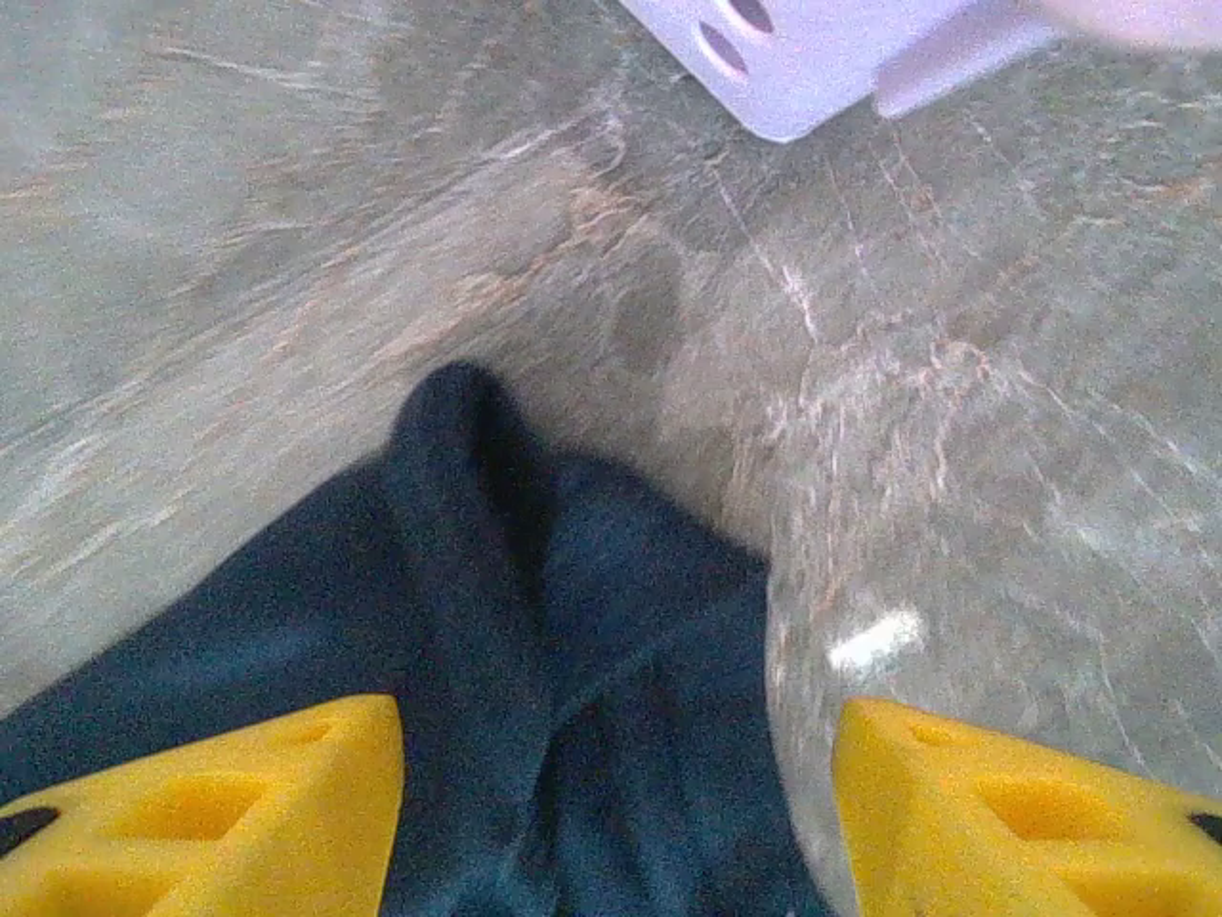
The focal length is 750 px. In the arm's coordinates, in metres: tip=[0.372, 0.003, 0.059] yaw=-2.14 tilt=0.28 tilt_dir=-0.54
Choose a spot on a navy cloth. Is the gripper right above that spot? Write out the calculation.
Navy cloth: pixel (554, 648)
Spot straight below the gripper: (622, 622)
Offset right in the picture ≈ -0.012 m
Offset up in the picture ≈ -0.005 m
Picture right, in the arm's axes = (cos(yaw), sin(yaw)) = (cos(-2.14), sin(-2.14)) = (-0.539, -0.842)
Picture up, in the arm's axes = (-sin(yaw), cos(yaw)) = (0.842, -0.539)
Move = offset right × picture right + offset up × picture up = -0.012 × (-0.539, -0.842) + (-0.005) × (0.842, -0.539) = (0.002, 0.013) m
Goal = tip + move = (0.372, 0.003) + (0.002, 0.013) = (0.374, 0.016) m
Distance to move = √(0.002² + 0.013²) = 0.013 m
Lined up (within 0.02 m)? 0.013 < 0.02, so yes
